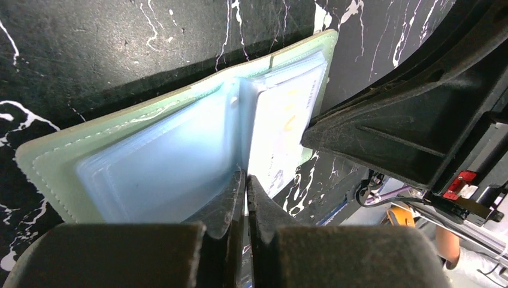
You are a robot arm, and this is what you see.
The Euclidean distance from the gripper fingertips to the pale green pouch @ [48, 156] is 92 mm.
